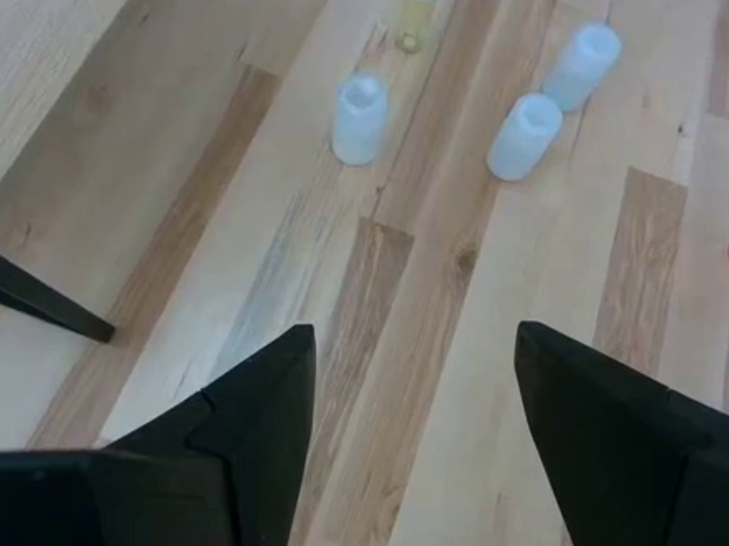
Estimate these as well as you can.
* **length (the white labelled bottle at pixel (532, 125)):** 6.5 centimeters
